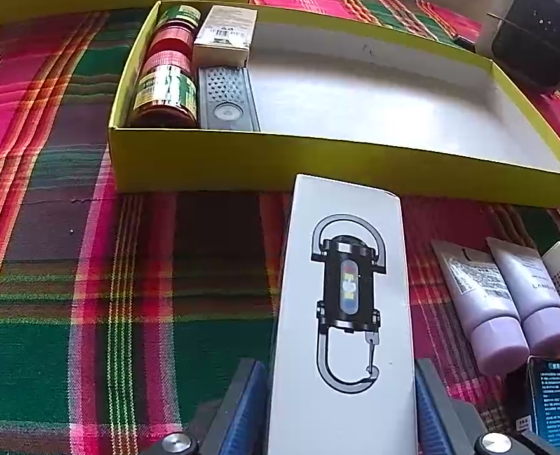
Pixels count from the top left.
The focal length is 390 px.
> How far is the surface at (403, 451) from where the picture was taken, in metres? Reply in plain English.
From where the picture was taken, the surface at (403, 451) is about 0.087 m away.
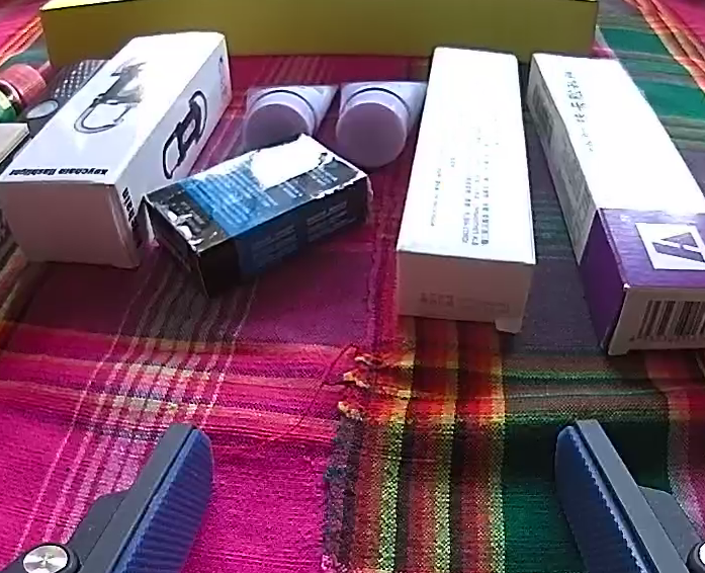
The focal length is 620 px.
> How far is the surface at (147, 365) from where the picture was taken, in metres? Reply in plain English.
From where the picture was taken, the surface at (147, 365) is about 0.145 m away.
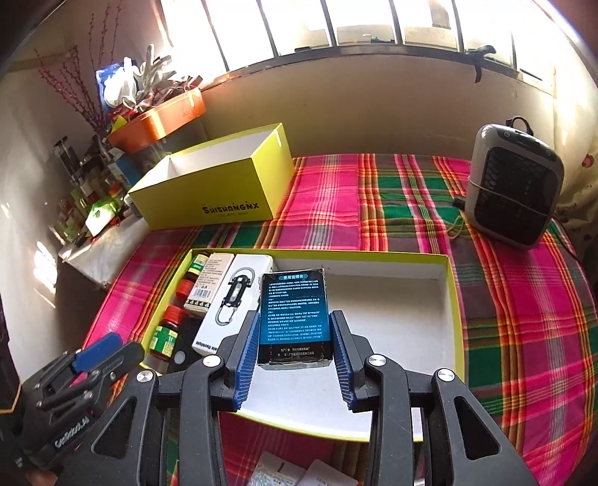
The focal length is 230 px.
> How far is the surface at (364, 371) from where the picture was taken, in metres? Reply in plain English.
From where the picture was taken, the surface at (364, 371) is about 0.073 m away.
